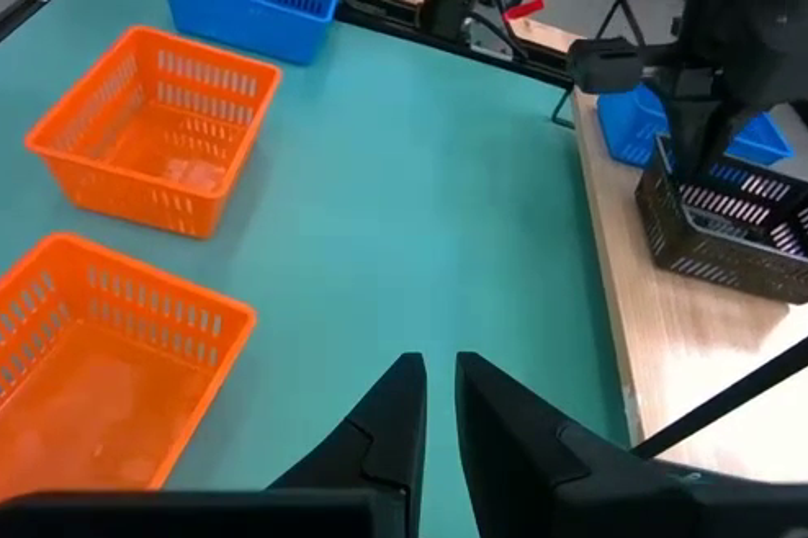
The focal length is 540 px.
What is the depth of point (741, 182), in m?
0.441
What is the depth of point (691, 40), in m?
0.307
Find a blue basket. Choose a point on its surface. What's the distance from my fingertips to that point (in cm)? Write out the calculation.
Where the fingertips would meet: at (453, 382), depth: about 10.9 cm
Blue basket: at (275, 26), depth: about 47.5 cm
Forward = object depth - fingertip depth = 47.5 - 10.9 = 36.6 cm
Right of the fingertips: about -12.3 cm
Down from the fingertips: about -25.6 cm
Distance = sqrt(forward^2 + right^2 + down^2) = sqrt(36.6^2 + (-12.3)^2 + (-25.6)^2) = 46.3 cm
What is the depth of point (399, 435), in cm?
7.0
